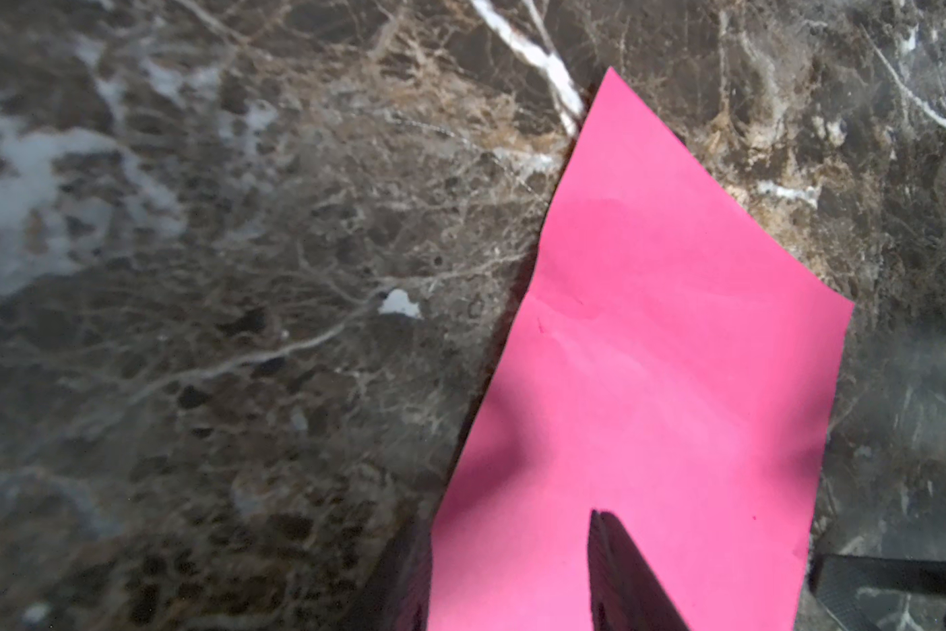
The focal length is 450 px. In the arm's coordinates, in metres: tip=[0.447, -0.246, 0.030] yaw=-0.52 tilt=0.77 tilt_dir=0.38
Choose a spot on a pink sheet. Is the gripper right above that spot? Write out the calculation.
Pink sheet: pixel (659, 398)
Spot straight below the gripper: (481, 516)
Error right in the image ≈ 0.060 m
Error up in the image ≈ 0.020 m
Image right, in the arm's axes = (cos(yaw), sin(yaw)) = (cos(-0.52), sin(-0.52)) = (0.868, -0.497)
Image up, in the arm's axes = (-sin(yaw), cos(yaw)) = (0.497, 0.868)
Move = error right · image right + error up · image up = 0.060 · (0.868, -0.497) + 0.020 · (0.497, 0.868) = (0.062, -0.012) m
New position = tip + move = (0.447, -0.246) + (0.062, -0.012) = (0.509, -0.258) m
Length of the move = √(0.062² + (-0.012)²) = 0.063 m
Lined up (within 0.02 m)? 0.063 ≥ 0.02, so no
